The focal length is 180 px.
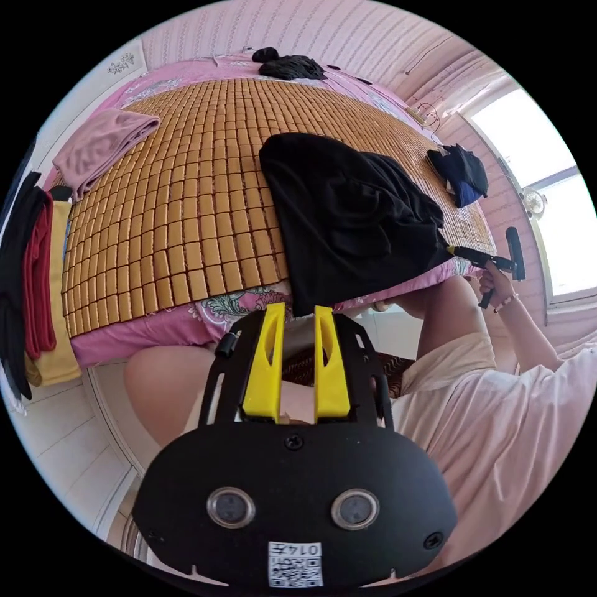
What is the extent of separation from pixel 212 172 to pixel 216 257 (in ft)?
0.588

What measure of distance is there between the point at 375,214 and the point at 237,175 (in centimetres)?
27.0

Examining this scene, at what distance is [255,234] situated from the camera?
25.5 centimetres

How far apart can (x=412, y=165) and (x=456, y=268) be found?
42.8 cm

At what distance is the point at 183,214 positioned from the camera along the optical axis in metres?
0.222

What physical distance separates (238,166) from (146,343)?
0.350 metres

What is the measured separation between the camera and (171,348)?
223 mm

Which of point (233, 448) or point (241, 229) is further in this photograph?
point (241, 229)

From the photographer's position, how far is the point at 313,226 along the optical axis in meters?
0.281

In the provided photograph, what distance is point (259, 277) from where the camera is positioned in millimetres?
250

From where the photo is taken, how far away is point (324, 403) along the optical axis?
0.063 m

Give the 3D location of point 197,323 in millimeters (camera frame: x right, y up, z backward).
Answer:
(-155, -27, -234)

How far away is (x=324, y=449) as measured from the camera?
44 mm

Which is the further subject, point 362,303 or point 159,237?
point 362,303

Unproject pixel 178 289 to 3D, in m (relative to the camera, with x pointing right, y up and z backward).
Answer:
(-0.174, 0.022, -0.212)

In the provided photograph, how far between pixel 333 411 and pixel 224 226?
28.0 centimetres

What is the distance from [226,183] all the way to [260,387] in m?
0.329

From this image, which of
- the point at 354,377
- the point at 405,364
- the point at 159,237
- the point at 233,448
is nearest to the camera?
the point at 233,448

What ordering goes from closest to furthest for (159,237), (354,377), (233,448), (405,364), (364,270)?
(233,448) → (354,377) → (159,237) → (364,270) → (405,364)

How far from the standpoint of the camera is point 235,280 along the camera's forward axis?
24.1 cm

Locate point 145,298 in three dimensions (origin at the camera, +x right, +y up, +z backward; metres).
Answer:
(-0.230, 0.009, -0.198)

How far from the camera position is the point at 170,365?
19.8 centimetres
